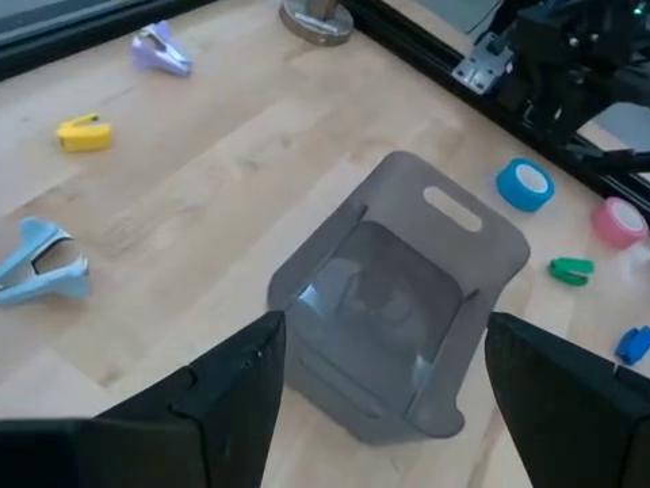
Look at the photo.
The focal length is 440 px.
Would the claim 'the stapler located at 65,279 sits to the left of the blue tape located at 526,195 from the camera's view' be a mistake?
Answer:
no
To have a horizontal scan of the image reach the blue tape located at 526,195 before the stapler located at 65,279, should it begin at the left or right edge?
Answer:
right
